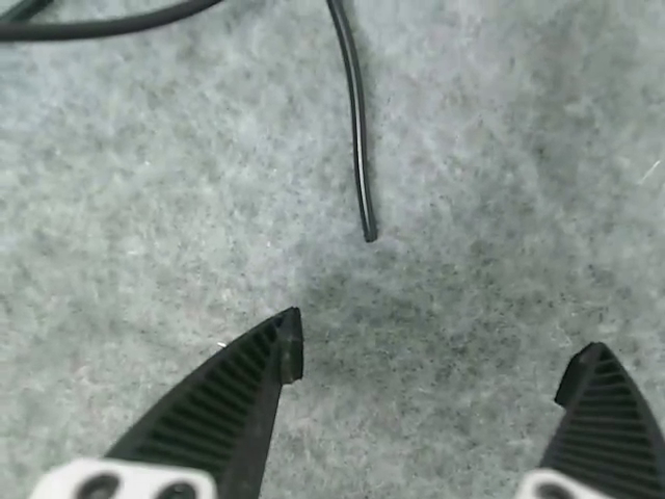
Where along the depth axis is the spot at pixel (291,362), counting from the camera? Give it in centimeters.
11.2 centimeters
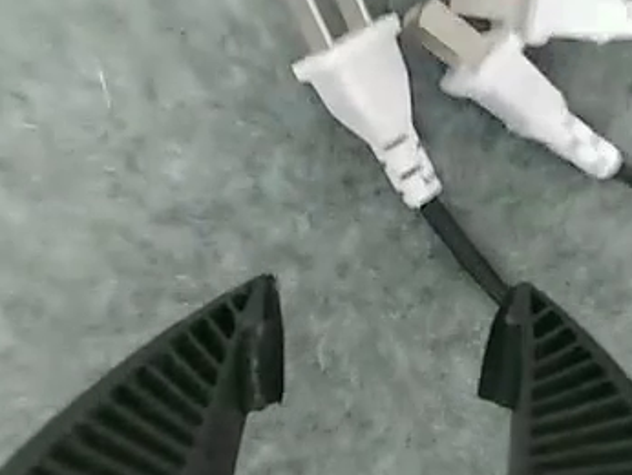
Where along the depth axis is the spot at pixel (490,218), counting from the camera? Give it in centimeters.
18.2 centimeters
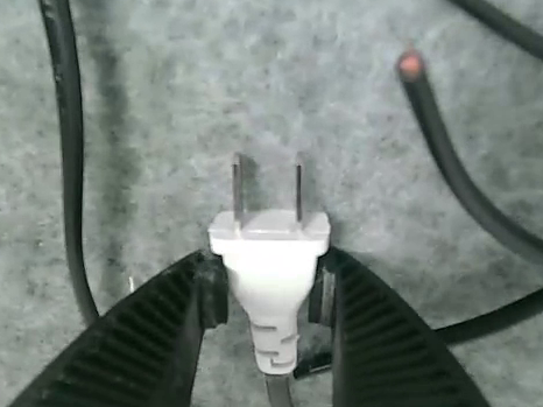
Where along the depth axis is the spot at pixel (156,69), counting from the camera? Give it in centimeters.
10.0 centimeters
